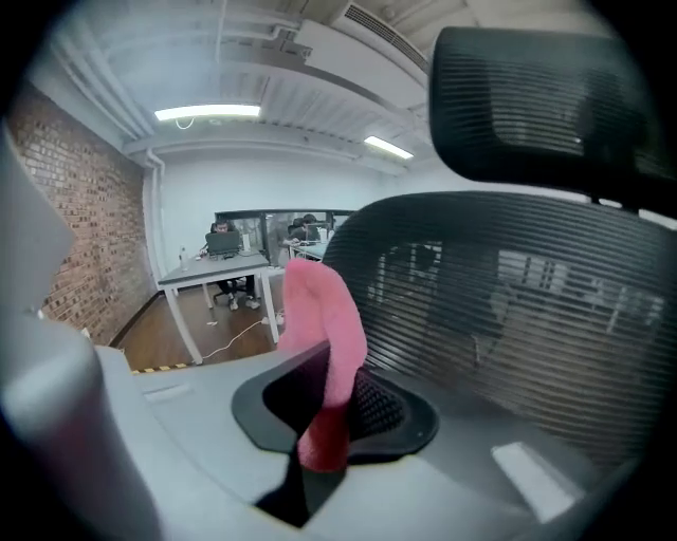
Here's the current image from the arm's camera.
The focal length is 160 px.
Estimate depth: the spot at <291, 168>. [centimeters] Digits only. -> 281
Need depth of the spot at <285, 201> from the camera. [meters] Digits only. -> 2.93
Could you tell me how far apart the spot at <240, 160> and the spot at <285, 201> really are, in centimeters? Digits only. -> 114
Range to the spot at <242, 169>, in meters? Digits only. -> 2.34
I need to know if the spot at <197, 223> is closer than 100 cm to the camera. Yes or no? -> No
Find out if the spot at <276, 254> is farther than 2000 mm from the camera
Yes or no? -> Yes
